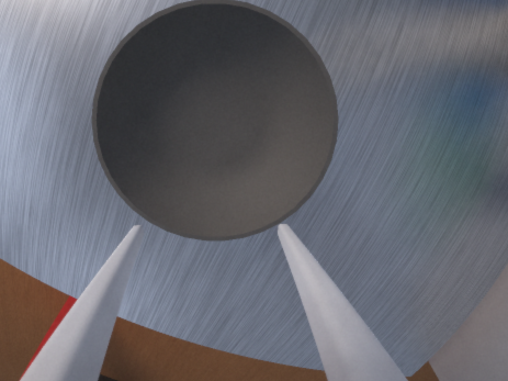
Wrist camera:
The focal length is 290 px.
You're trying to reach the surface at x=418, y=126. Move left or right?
Right

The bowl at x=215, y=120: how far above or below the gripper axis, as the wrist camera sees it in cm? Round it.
Up: 4 centimetres

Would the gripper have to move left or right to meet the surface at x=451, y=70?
Right

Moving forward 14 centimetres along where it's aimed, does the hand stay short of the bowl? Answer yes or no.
No

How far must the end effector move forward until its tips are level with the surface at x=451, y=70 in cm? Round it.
6 centimetres

